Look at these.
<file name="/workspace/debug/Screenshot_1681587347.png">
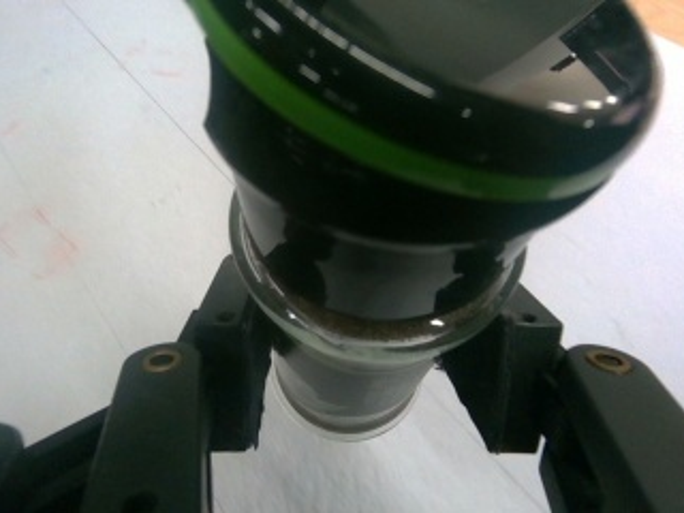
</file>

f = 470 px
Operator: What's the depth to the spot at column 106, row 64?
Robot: 30.7cm.
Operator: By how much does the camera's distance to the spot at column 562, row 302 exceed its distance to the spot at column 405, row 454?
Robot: 3.7cm.
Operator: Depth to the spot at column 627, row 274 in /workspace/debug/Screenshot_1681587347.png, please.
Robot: 22.8cm.
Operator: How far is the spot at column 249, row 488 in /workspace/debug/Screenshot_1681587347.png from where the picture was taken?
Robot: 17.5cm.
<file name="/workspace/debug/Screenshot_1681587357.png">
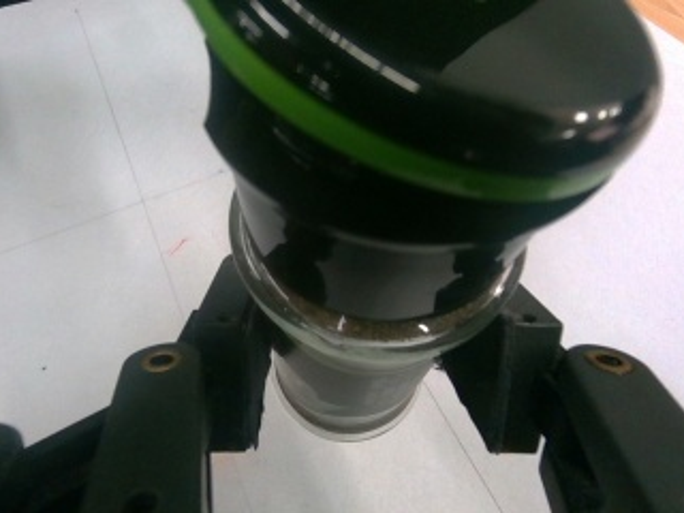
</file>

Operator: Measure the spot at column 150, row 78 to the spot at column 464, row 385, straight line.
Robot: 32.2cm.
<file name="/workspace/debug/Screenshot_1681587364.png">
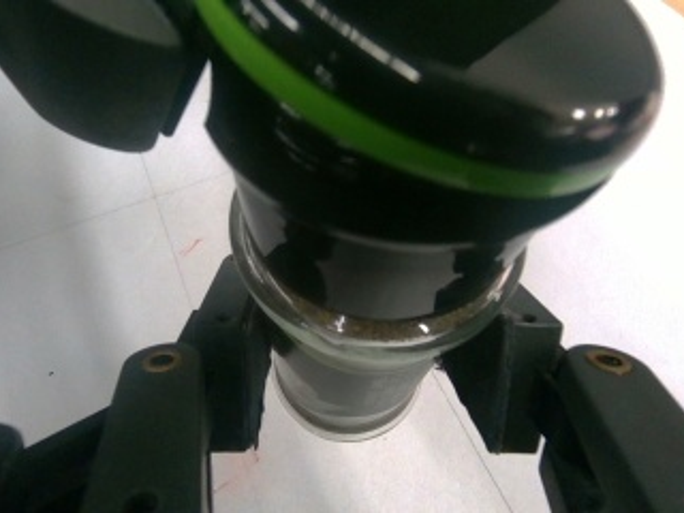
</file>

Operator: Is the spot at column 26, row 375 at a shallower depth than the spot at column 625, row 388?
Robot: No.
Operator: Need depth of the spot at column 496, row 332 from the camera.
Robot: 7.7cm.
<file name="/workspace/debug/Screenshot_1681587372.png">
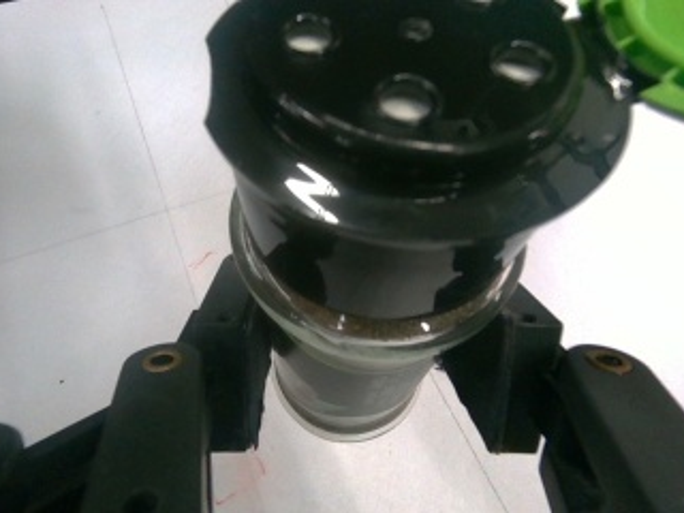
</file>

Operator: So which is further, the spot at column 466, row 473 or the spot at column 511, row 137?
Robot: The spot at column 466, row 473.
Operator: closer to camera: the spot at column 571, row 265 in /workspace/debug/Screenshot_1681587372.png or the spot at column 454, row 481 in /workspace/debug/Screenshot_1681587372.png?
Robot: The spot at column 454, row 481 in /workspace/debug/Screenshot_1681587372.png.
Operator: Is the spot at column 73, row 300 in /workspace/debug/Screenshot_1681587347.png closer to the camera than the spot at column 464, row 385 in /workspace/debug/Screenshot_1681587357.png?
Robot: No.
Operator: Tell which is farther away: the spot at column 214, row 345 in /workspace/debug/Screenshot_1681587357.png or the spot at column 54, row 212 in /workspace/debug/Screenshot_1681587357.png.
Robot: The spot at column 54, row 212 in /workspace/debug/Screenshot_1681587357.png.
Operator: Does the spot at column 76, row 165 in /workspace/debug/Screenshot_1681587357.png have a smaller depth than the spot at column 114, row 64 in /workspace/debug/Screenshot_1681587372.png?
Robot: Yes.
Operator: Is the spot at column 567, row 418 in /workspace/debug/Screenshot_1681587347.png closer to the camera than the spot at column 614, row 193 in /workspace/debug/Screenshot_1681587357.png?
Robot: Yes.
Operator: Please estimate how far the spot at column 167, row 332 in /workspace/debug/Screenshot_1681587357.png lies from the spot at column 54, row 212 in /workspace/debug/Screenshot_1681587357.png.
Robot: 11.0cm.
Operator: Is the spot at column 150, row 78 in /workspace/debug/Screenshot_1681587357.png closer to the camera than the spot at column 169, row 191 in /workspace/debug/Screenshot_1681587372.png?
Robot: No.
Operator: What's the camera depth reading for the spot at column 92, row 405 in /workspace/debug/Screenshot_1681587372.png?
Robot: 20.6cm.
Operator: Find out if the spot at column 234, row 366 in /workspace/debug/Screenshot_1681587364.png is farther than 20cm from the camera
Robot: No.
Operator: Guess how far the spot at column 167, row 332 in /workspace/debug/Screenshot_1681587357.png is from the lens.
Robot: 22.7cm.
